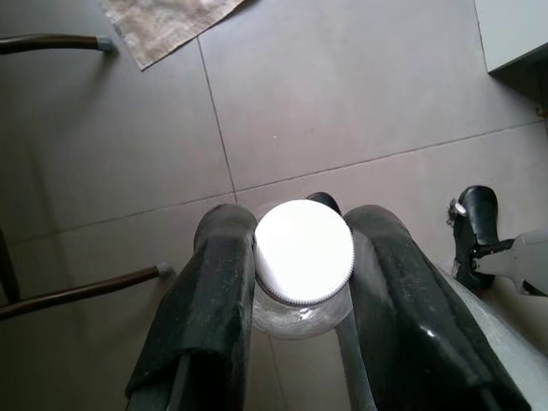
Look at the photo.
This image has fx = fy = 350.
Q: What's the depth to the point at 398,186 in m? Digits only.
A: 0.639
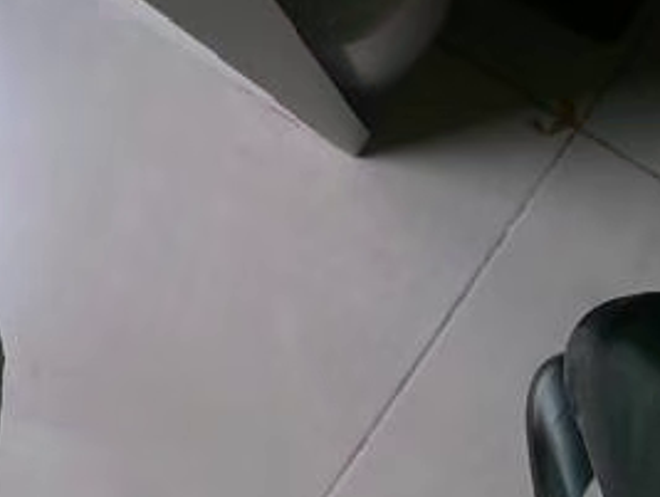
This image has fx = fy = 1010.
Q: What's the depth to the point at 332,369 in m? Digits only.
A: 0.659
